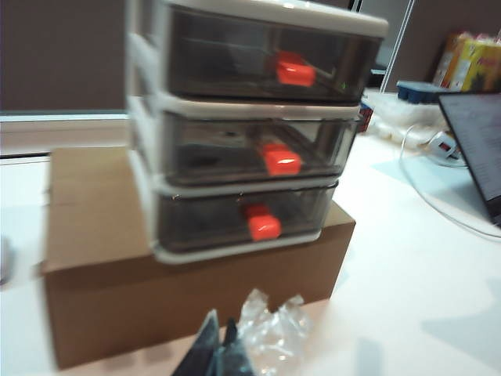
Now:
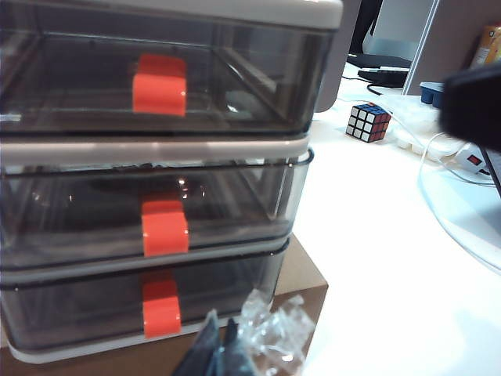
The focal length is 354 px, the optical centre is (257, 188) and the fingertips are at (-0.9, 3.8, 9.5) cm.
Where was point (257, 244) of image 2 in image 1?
[323, 179]
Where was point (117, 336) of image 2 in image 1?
[231, 244]
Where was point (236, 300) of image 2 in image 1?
[298, 226]
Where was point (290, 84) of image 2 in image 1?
[346, 72]
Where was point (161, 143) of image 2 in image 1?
[282, 105]
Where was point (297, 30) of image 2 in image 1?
[360, 38]
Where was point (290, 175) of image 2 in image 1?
[343, 133]
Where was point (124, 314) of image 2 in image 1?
[234, 230]
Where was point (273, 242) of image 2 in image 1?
[332, 178]
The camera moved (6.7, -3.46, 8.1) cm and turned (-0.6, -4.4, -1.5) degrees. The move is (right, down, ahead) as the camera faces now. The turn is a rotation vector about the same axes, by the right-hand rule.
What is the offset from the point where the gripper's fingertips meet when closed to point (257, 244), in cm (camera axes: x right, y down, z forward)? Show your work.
In image 1: (323, 179)
Lens distortion: small
Without the rotation = (323, 179) rotated by (0.6, 4.4, 1.5) degrees = (352, 177)
Disparity in x = 352 - 257 = 95 px
Pixels from centre = 352 - 257 = 95 px
Depth = (focal length · move right - pixels from centre · move ahead) / disparity = (354 · 6.7 - 95 · 8.1) / 95 = (2371.8 - 769.5) / 95 = 1602.3 / 95 = 16.9 cm
Right of the camera = (x - centre x) · depth / focal length = (257 - 257) · 16.9 / 354 = 0.0 cm
Down from the camera = (y - centre y) · depth / focal length = (244 - 188) · 16.9 / 354 = 2.7 cm
Offset = (right, down, depth) - fingertips = (0.0, 2.7, 16.9) - (-0.9, 3.8, 9.5) = (0.9, -1.1, 7.4) cm
Between the fingers? no
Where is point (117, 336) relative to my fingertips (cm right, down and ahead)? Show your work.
In image 1: (231, 244)
Lens distortion: small
Without the rotation = (231, 244) rotated by (0.6, 4.4, 1.5) degrees = (257, 240)
Disparity in x = 257 - 117 = 140 px
Pixels from centre = 257 - 257 = 0 px
Depth = (focal length · move right - pixels from centre · move ahead) / disparity = (354 · 6.7 - 0 · 8.1) / 140 = (2371.8 - 0) / 140 = 2371.8 / 140 = 16.9 cm
Right of the camera = (x - centre x) · depth / focal length = (117 - 257) · 16.9 / 354 = -6.7 cm
Down from the camera = (y - centre y) · depth / focal length = (336 - 188) · 16.9 / 354 = 7.1 cm
Offset = (right, down, depth) - fingertips = (-6.7, 7.1, 16.9) - (-0.9, 3.8, 9.5) = (-5.8, 3.3, 7.4) cm
Between the fingers? no
